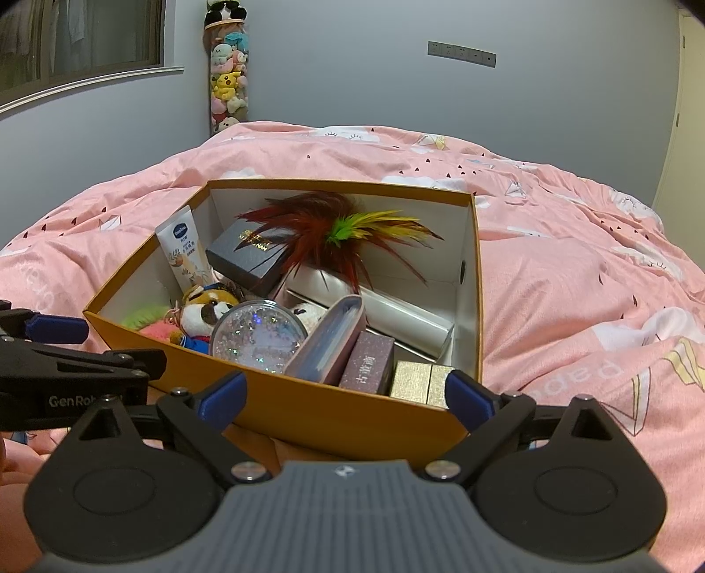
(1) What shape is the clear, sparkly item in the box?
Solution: Round
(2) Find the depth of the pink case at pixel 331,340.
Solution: Roughly 19.9 cm.
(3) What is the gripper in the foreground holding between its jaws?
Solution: Nothing
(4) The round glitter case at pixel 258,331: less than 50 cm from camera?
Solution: Yes
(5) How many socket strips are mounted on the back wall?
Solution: There is one socket strip on the back wall.
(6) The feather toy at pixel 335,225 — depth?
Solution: 31.8 cm or so.
